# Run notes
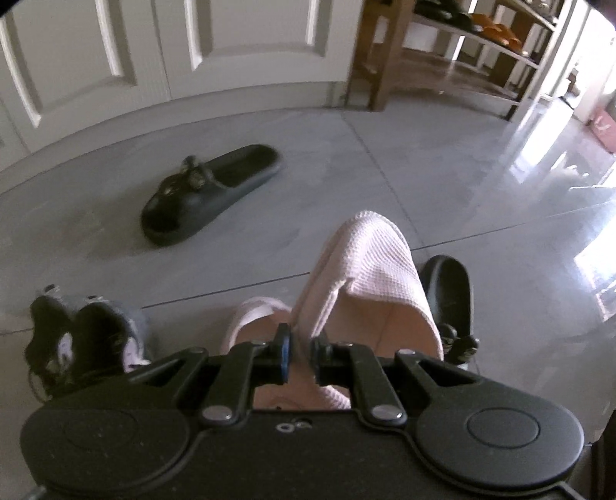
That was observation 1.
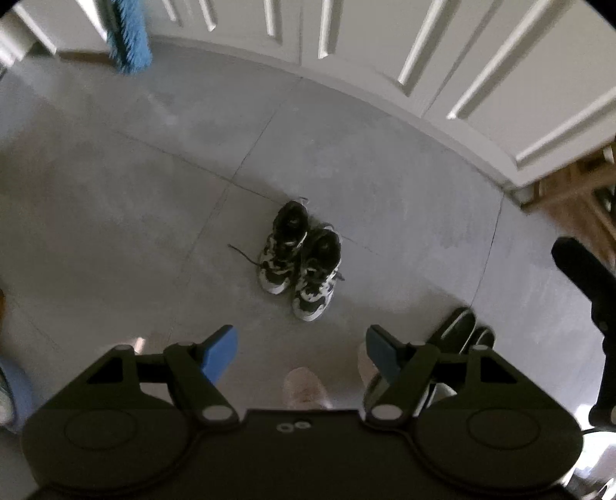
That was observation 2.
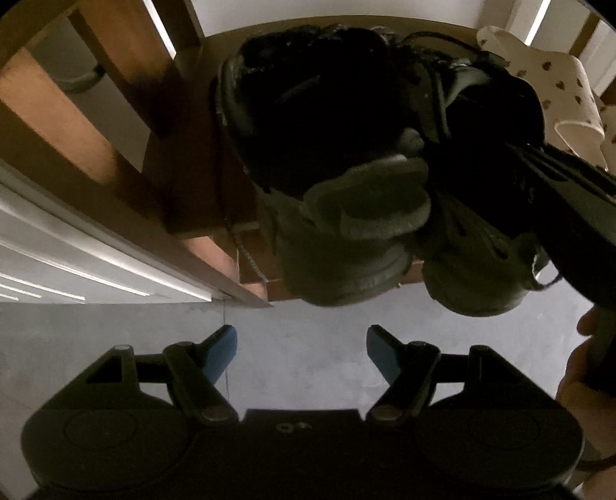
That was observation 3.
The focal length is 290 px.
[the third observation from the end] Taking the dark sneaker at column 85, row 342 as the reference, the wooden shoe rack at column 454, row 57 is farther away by 60.9 cm.
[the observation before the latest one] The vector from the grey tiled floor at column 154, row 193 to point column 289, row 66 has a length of 56.4 cm.
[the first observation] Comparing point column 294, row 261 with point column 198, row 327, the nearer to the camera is point column 198, row 327.
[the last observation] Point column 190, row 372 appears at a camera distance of 7.6 cm.
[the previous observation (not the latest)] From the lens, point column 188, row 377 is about 7.3 cm away.
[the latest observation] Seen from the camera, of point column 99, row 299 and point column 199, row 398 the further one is point column 99, row 299.
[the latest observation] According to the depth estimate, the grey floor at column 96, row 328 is 67.6 cm from the camera.
